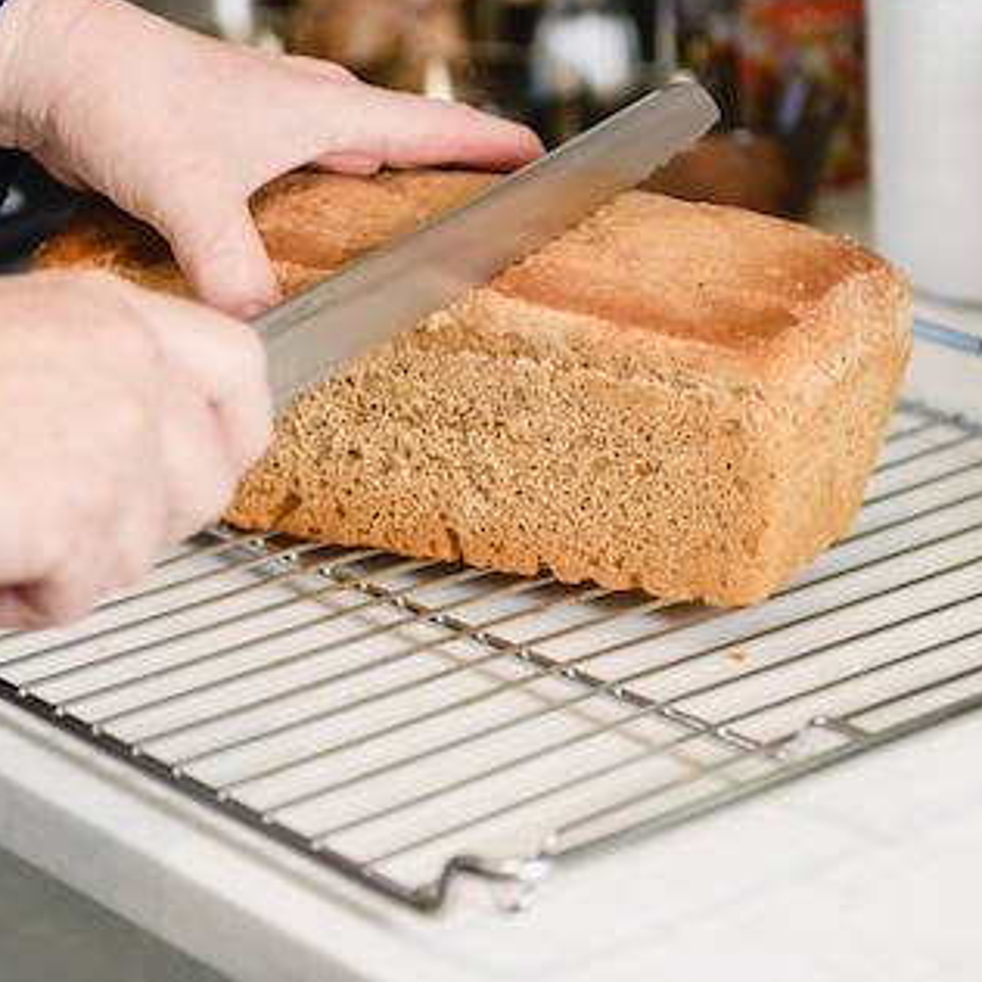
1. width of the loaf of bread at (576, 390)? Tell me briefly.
I'd put it at 9.7cm.
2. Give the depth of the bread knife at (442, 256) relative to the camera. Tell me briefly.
The bread knife at (442, 256) sits about 102.2cm away.
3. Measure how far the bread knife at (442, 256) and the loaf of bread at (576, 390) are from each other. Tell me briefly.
Approximately 5.7cm.
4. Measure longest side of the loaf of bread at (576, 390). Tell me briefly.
Roughly 23.1cm at its longest.
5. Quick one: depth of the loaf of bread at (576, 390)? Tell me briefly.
Roughly 105.0cm.
